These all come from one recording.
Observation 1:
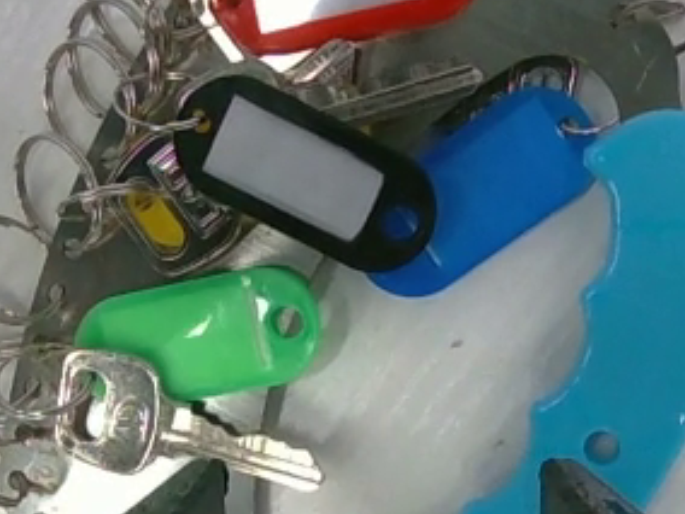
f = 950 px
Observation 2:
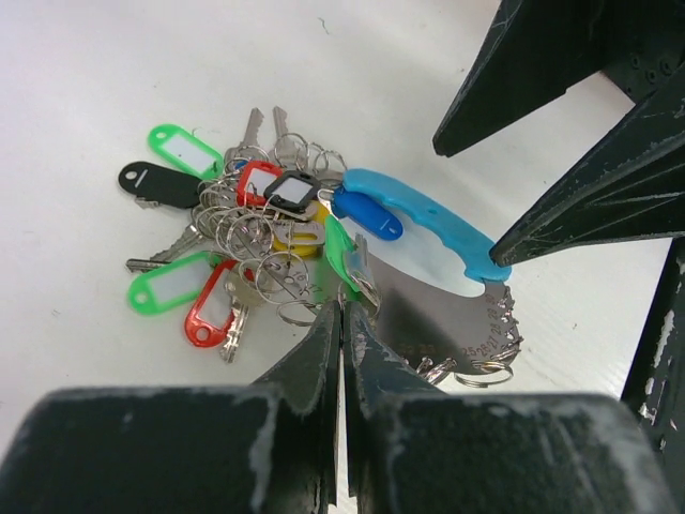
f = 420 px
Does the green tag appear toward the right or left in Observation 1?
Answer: left
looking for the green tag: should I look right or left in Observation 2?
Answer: left
